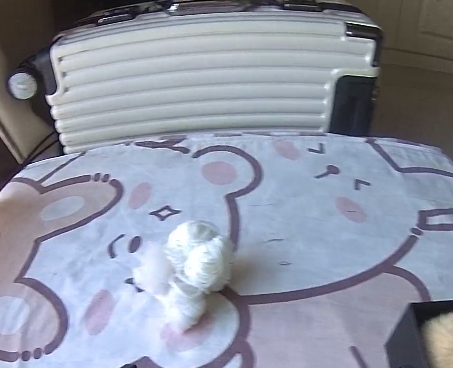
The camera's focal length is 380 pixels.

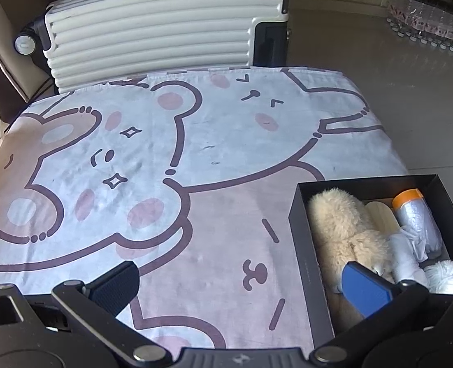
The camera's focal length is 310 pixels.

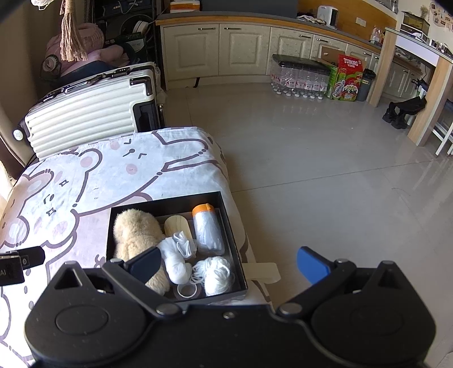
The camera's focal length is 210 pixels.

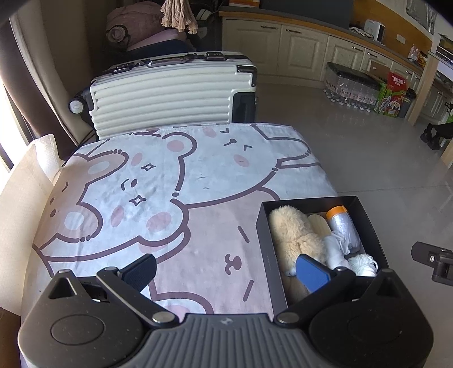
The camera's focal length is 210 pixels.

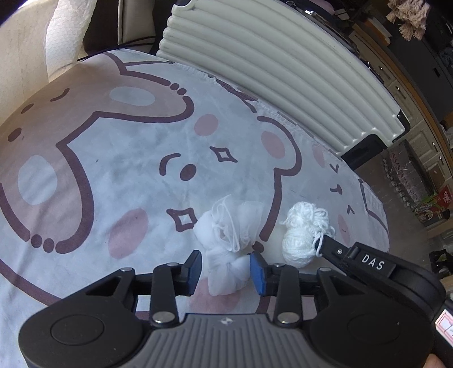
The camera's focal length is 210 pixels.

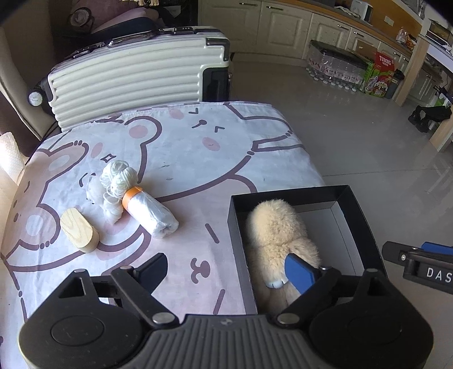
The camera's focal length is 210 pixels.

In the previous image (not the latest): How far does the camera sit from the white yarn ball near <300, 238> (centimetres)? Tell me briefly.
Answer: 19.6 cm from the camera.
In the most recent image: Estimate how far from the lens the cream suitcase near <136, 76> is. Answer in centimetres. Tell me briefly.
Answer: Estimated at 39.8 cm.
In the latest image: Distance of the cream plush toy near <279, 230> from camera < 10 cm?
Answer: no
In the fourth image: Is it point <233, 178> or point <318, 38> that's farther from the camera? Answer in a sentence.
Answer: It would be point <318, 38>.
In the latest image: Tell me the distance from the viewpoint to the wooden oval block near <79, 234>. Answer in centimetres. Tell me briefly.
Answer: About 27.5 cm from the camera.
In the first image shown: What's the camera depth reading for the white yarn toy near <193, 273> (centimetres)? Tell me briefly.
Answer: Maybe 31.9 cm.
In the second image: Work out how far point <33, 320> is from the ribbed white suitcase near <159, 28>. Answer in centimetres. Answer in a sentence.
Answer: It comes to 54.7 cm.
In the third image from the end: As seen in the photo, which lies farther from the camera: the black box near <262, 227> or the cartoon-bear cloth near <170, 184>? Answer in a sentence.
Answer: The cartoon-bear cloth is further.
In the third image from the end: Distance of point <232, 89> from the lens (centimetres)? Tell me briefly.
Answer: 50.8 cm.
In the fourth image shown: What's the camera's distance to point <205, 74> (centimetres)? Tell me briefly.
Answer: Approximately 46.2 cm.
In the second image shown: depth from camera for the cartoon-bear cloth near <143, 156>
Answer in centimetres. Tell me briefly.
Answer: Estimated at 44.8 cm.
